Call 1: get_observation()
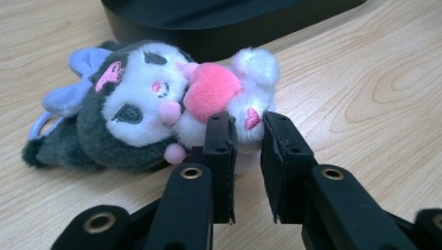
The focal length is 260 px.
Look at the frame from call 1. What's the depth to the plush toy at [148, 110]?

roughly 9.7 centimeters

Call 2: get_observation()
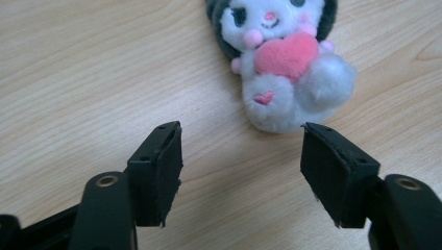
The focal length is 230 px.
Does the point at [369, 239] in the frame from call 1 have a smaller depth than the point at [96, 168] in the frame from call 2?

yes

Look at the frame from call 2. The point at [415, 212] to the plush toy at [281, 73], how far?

roughly 7.2 centimeters

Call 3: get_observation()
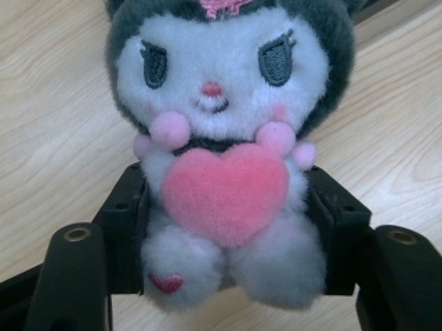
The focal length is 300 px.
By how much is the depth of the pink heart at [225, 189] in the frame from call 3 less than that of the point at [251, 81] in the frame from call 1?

3.5 centimeters

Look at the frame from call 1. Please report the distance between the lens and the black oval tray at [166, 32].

roughly 17.8 centimeters

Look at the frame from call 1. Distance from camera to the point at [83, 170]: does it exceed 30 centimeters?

no

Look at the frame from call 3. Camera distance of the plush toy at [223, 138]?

roughly 6.8 centimeters

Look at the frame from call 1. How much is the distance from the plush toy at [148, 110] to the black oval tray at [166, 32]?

roughly 10.1 centimeters

